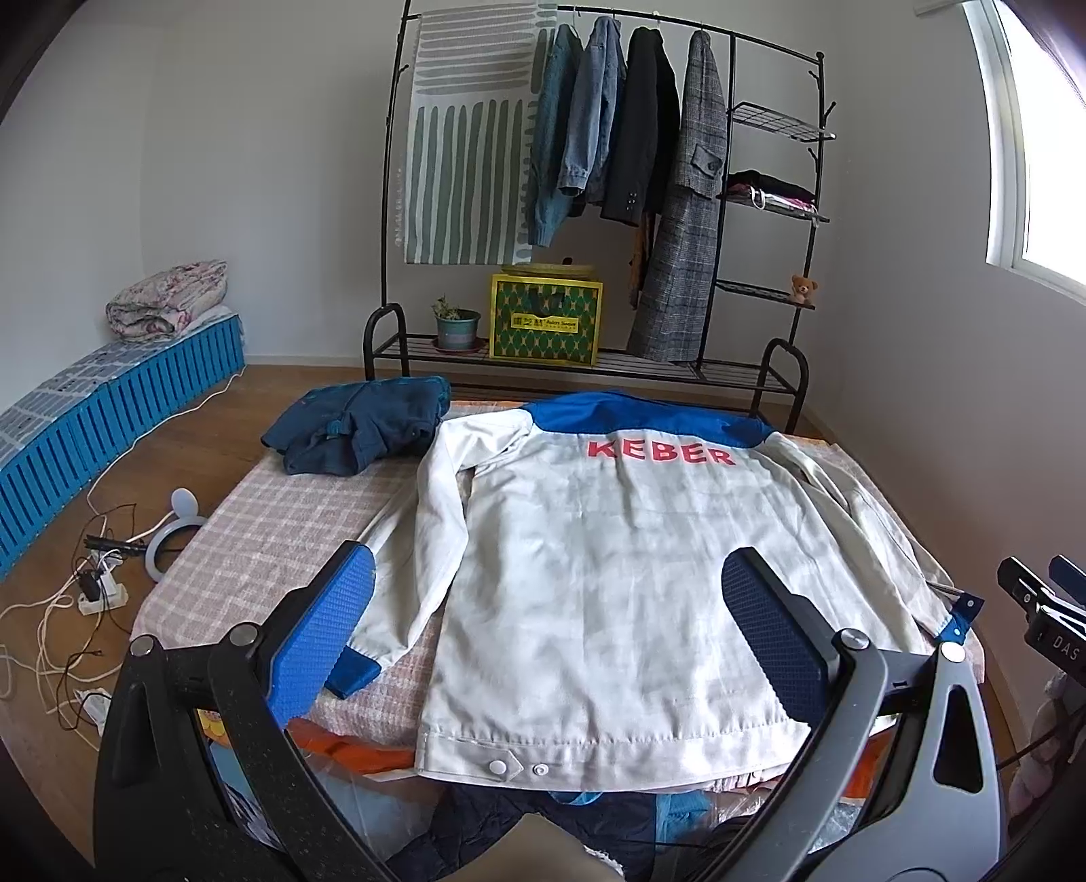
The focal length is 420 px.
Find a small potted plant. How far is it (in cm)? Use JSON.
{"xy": [458, 326], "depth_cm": 128.3}
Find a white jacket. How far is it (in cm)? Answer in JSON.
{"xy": [594, 659], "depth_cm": 32.7}
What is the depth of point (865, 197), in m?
1.133
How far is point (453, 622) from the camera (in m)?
0.374
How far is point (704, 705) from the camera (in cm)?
28.8
